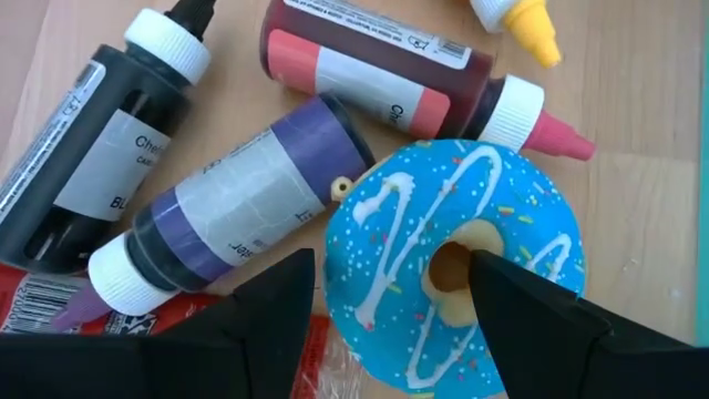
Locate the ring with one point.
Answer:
(377, 255)

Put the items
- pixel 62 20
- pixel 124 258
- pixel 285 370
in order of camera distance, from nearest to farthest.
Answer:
pixel 285 370, pixel 124 258, pixel 62 20

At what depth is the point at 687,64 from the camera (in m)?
0.152

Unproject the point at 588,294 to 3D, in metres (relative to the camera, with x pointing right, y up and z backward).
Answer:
(0.090, -0.036, -0.139)

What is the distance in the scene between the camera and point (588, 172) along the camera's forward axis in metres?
0.146

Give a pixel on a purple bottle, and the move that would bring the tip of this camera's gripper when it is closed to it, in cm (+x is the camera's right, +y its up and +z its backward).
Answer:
(244, 200), offset (-4.7, 2.0, -0.7)

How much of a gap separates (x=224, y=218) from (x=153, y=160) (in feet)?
0.141

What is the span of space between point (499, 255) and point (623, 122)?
3.75 inches

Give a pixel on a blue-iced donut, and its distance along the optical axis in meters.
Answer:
[454,266], 0.112 meters

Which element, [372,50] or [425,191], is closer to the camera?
[425,191]

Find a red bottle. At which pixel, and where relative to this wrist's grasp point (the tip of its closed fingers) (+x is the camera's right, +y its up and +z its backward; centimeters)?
(388, 72), offset (0.0, 6.3, -1.2)

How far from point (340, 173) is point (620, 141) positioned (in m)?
0.120

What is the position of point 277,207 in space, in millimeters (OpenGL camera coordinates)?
(-26, -2, -118)

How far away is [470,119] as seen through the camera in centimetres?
12.2

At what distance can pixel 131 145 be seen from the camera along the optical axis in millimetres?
123

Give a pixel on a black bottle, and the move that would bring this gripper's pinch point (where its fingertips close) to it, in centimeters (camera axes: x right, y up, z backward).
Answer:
(100, 133), offset (-9.5, 4.2, -0.7)

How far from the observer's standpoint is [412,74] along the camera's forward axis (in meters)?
0.121

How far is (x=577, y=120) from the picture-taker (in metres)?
0.149

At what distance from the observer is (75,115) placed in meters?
0.116

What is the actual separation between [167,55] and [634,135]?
0.185m

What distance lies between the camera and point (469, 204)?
100mm

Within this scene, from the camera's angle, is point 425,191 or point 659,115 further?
point 659,115
